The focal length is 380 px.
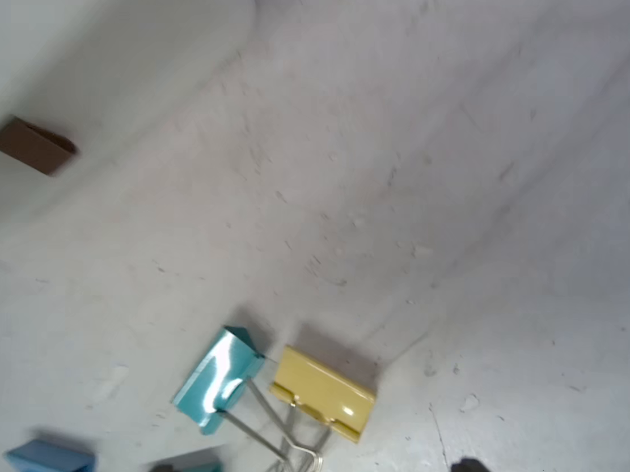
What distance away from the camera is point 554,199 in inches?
7.28

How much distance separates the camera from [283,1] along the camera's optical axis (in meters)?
0.233

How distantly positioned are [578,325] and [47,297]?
0.315 meters

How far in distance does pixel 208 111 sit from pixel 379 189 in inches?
4.50

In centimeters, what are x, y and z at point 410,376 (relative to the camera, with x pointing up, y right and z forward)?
(-6.8, 4.9, 19.1)

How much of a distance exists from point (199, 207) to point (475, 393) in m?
0.180

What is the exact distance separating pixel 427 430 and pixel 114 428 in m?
0.191

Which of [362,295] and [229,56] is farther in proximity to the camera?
[229,56]

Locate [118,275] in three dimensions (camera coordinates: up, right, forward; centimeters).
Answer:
(-2.4, -12.7, 24.3)

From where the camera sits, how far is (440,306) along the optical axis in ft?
0.629

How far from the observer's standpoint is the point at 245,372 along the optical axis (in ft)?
0.654

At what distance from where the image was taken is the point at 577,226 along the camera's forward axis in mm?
181

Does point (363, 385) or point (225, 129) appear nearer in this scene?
point (363, 385)

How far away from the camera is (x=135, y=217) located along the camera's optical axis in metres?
0.244

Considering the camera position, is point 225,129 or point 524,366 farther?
point 225,129

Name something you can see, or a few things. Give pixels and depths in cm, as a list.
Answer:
- binder clips [218, 381]: 20.1 cm
- yellow clip [323, 392]: 18.8 cm

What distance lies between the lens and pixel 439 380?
0.615 ft

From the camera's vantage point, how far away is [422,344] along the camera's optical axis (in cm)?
19.2
